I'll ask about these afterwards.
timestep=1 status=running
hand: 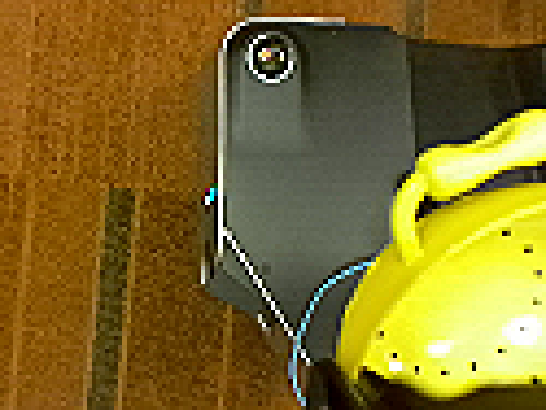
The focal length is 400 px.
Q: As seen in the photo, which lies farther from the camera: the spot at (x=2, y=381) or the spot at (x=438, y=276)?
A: The spot at (x=2, y=381).
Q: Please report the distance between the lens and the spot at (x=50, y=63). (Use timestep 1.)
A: Around 67.6 centimeters.
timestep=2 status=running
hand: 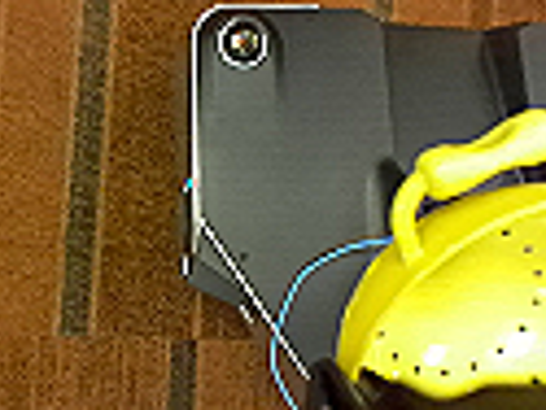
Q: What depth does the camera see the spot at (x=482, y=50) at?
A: Around 56.4 centimeters.
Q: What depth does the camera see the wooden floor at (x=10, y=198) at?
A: Around 65.9 centimeters.
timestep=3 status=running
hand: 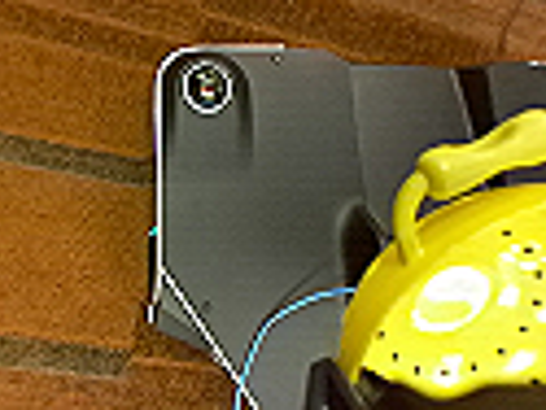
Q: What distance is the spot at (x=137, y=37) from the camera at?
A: Around 70.4 centimeters.
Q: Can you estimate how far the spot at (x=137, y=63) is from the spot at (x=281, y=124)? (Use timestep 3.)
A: Around 38.4 centimeters.
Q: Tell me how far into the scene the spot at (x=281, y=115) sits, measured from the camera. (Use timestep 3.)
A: Around 46.1 centimeters.
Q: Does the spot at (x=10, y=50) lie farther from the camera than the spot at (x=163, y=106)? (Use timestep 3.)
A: Yes.
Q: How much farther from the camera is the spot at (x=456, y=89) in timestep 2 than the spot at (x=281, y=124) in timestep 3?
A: 8.8 centimeters.
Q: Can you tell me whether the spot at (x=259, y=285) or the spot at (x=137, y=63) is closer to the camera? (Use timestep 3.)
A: The spot at (x=259, y=285).
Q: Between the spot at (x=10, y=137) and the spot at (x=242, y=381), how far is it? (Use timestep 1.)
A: Around 59.6 centimeters.
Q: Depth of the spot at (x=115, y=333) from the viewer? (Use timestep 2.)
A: Around 69.1 centimeters.
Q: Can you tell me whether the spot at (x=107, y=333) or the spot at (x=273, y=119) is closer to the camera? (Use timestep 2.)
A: The spot at (x=273, y=119).
